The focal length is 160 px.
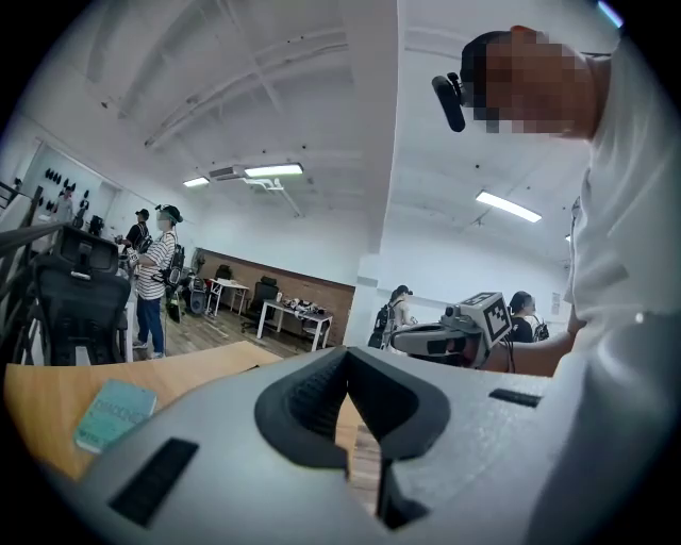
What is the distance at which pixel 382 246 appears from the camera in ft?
10.814

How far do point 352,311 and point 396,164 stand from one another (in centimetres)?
269.2

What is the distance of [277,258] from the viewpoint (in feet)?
12.126

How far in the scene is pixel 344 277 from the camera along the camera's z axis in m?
3.381

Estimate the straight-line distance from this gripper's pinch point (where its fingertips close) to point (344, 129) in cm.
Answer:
270.9

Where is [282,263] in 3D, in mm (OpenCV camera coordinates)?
(-1428, -140, 3654)

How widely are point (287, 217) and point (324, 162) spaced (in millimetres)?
1776

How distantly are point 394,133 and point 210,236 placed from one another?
5626 millimetres

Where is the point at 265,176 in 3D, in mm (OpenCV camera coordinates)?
(-1449, -1743, 2592)

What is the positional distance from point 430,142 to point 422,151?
192 millimetres

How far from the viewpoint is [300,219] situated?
3772 mm

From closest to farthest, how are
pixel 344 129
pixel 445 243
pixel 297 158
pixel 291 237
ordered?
1. pixel 344 129
2. pixel 297 158
3. pixel 445 243
4. pixel 291 237

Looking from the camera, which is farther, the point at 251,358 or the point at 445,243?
the point at 445,243

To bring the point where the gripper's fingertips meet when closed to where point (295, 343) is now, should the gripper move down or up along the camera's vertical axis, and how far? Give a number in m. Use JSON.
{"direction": "down", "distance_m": 1.425}

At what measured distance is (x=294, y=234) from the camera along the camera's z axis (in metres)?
3.727

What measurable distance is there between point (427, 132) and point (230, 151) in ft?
12.001

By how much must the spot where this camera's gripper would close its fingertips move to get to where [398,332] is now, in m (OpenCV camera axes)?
(0.076, 0.043, 0.118)

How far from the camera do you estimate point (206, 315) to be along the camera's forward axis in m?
2.703

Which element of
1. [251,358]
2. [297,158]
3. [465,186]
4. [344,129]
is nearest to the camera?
[251,358]

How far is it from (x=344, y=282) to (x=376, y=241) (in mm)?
1253

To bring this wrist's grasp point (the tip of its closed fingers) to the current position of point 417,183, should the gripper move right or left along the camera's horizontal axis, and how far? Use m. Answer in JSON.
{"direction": "right", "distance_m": 1.306}

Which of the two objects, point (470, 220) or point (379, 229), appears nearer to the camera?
point (379, 229)

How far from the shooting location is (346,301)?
3309mm

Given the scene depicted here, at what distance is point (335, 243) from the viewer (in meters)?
3.535

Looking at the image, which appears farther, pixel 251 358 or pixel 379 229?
pixel 379 229

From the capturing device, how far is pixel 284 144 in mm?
2288

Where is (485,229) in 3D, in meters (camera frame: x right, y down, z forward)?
(3.143, -0.884, 2.816)
